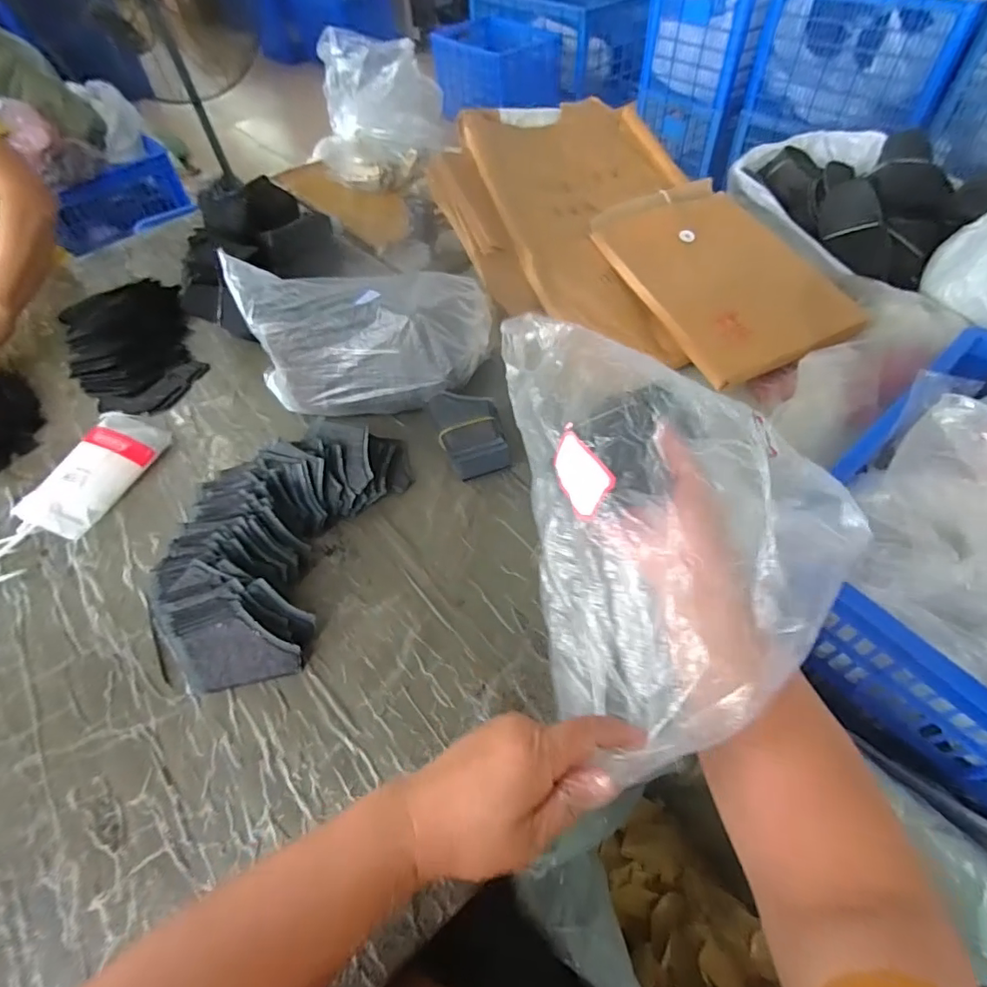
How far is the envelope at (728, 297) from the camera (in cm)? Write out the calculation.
Edges: (654, 194), (794, 362)
Physical span ≈ 32.7 cm
Span in the image = √((794 - 654)² + (362 - 194)²) = 219 px
Focal length ≈ 530 px
Distance = focal length × physical span / span in the image = 530 × 32.7 / 219 = 79.1 cm
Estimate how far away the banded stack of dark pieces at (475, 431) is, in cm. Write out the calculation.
Edges: (450, 392), (480, 478)
Physical span ≈ 11.1 cm
Span in the image = √((480 - 450)² + (478 - 392)²) = 91 px
Distance = focal length × physical span / span in the image = 530 × 11.1 / 91 = 64.6 cm
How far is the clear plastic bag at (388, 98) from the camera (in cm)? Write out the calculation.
Edges: (371, 37), (371, 188)
Physical span ≈ 29.2 cm
Span in the image = 188 - 37 = 151 px
Distance = focal length × physical span / span in the image = 530 × 29.2 / 151 = 102.5 cm
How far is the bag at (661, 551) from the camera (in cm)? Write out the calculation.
Edges: (622, 346), (622, 789)
Physical span ≈ 32.4 cm
Span in the image = 789 - 346 = 443 px
Distance = focal length × physical span / span in the image = 530 × 32.4 / 443 = 38.8 cm
